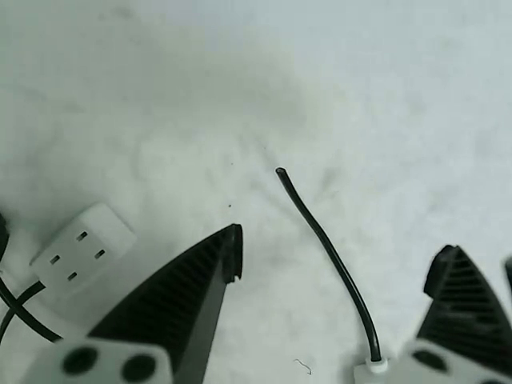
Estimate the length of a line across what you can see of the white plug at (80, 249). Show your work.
True span ≈ 3.3 cm
Edge pixels: (64, 228), (99, 272)
Span in the image = sqrt((99 - 64)^2 + (272 - 228)^2) = 56 px
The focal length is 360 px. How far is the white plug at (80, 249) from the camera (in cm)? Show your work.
Depth = focal length * true span / span in the image = 360 * 3.3 / 56 = 21.2 cm
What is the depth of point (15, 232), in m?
0.220
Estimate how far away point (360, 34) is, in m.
0.170
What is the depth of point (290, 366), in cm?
22.9
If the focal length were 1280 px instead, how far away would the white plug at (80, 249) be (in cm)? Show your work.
Depth = focal length * true span / span in the image = 1280 * 3.3 / 56 = 75.4 cm
